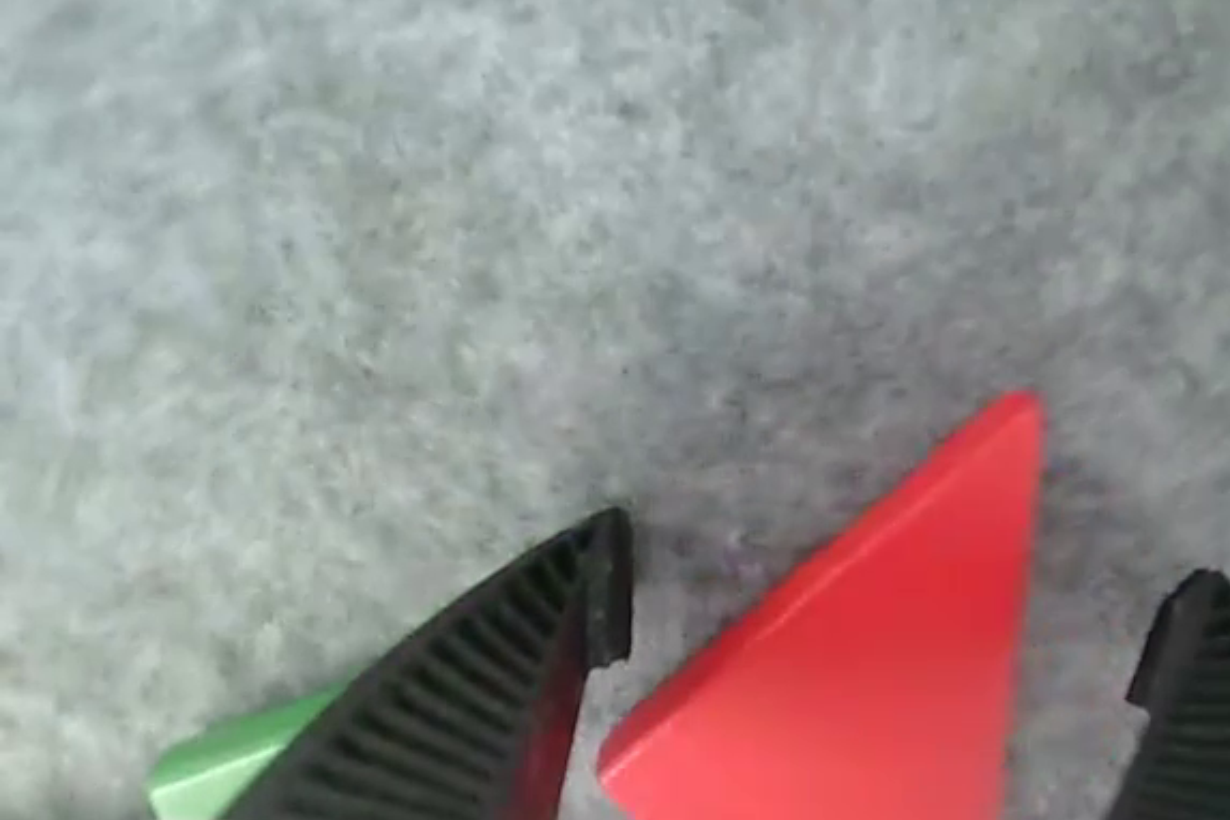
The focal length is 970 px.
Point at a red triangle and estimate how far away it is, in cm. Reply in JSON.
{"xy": [818, 760], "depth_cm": 13.2}
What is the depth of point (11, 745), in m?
0.136
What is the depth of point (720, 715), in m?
0.130
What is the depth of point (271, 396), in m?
0.126
